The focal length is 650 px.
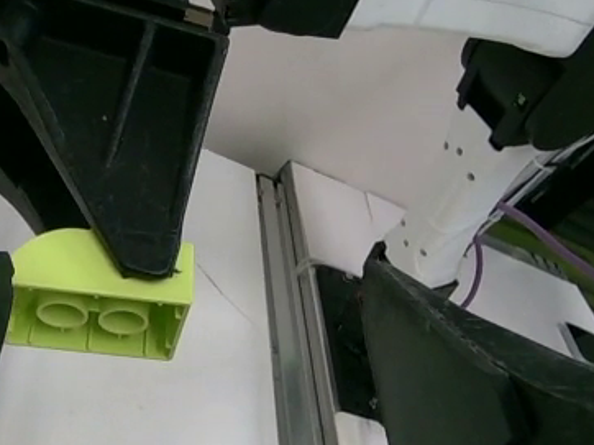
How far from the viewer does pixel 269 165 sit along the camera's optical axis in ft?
3.08

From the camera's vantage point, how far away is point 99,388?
525 millimetres

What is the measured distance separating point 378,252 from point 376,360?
0.54 metres

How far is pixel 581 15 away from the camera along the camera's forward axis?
0.40m

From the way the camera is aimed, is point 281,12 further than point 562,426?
Yes

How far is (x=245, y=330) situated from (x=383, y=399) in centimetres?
54.6

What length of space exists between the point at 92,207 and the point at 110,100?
3.8 centimetres

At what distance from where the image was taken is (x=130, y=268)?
6.14 inches

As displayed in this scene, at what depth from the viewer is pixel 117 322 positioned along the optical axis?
16.8 centimetres

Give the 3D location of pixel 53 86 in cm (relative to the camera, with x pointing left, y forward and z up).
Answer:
(7.0, 17.7, 3.9)

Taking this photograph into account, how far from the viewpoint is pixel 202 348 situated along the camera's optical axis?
2.035ft

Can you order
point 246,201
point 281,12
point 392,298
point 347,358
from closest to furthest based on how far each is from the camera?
1. point 392,298
2. point 281,12
3. point 347,358
4. point 246,201

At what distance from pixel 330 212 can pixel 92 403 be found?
47.4 centimetres

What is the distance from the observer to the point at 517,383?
0.273 ft

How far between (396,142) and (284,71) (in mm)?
201

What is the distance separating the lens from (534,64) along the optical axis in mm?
447

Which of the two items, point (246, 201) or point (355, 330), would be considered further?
point (246, 201)

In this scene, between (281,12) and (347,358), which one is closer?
(281,12)

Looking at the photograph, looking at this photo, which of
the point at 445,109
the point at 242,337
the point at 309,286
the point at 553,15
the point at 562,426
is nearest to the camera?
the point at 562,426

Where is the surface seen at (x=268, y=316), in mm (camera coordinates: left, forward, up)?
(32, 707, -101)

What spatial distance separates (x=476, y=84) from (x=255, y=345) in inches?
13.09

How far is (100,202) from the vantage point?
0.16 meters

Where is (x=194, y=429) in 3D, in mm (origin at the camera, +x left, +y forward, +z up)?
(89, 554, -178)
